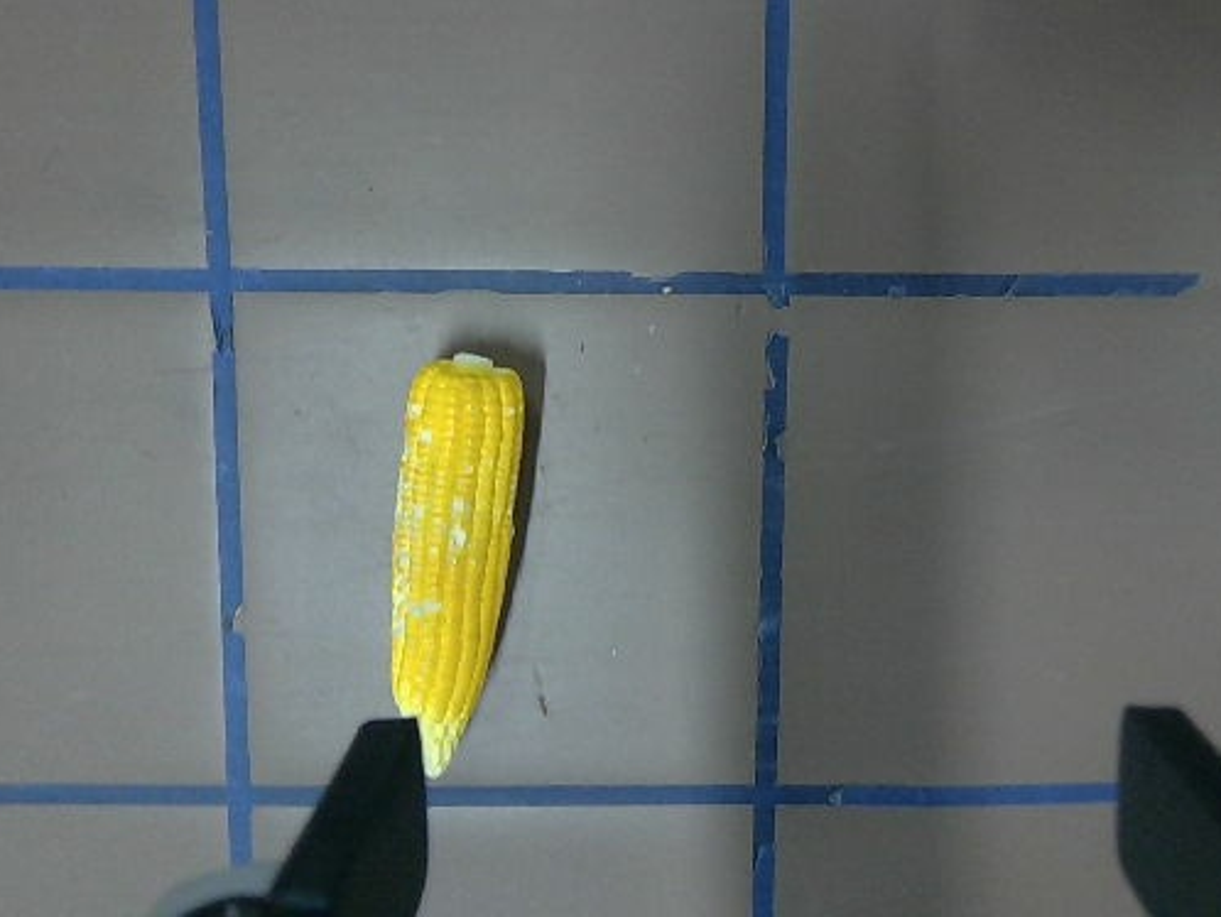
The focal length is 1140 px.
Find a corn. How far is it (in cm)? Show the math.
Location: (467, 403)
Opposite edges: (429, 773), (470, 356)
Apparent size = sqrt((470 - 429)**2 + (773 - 356)**2) = 419 px
Real size ~ 17.8 cm
Depth = focal length * real size / apparent size = 1140 * 17.8 / 419 = 48.4 cm
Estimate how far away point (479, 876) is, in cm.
52.6
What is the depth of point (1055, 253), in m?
0.493
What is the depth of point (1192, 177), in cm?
49.0
